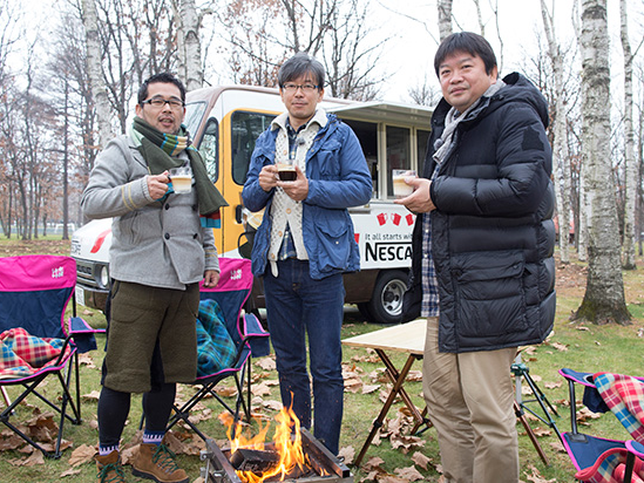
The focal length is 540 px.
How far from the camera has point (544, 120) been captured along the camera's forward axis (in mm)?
1955

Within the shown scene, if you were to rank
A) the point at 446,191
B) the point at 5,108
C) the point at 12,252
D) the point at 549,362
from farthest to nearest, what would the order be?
the point at 5,108
the point at 12,252
the point at 549,362
the point at 446,191

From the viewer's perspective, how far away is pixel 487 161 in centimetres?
195

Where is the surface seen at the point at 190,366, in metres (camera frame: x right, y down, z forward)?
(-0.64, 0.61, 2.65)

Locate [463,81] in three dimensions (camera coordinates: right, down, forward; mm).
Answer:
(534, -602, 1991)

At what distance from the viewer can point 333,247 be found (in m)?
2.49

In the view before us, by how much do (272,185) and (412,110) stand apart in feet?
14.1

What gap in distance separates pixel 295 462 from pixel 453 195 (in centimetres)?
119

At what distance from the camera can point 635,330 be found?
19.6 feet

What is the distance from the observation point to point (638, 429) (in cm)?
206

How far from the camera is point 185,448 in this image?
3.12 m

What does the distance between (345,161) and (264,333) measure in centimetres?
128

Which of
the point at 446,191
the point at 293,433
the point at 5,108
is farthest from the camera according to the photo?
the point at 5,108

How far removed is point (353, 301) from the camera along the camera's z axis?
21.8ft

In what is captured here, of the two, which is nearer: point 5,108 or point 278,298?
point 278,298

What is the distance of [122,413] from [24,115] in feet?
116

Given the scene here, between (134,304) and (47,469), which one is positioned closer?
(134,304)

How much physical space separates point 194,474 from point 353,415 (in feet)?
3.88

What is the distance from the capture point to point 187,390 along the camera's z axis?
13.9 ft

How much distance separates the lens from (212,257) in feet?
9.43

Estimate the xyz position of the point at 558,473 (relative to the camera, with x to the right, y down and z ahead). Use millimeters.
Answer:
(1237, 1209, 2739)

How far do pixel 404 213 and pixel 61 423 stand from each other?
4.67 m

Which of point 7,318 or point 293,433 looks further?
point 7,318
